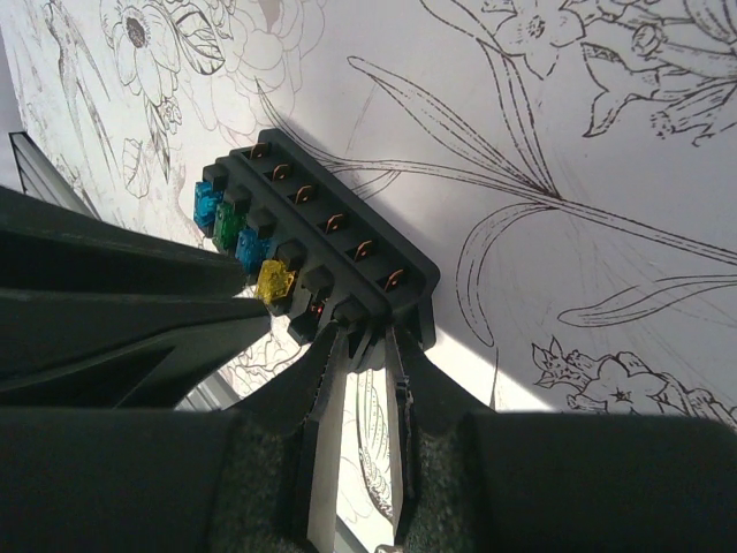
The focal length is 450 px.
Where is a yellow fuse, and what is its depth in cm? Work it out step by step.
Position in the image: (274, 279)
Edge pixels: (258, 277), (290, 287)
Apparent span = √((290 - 258)² + (287 - 277)²) = 34 px
True span ≈ 1.2 cm
Distance = focal length × true span / apparent span = 450 × 1.2 / 34 = 15.9 cm
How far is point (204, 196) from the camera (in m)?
0.172
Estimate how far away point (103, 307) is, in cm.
8.9
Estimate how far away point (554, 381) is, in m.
0.130
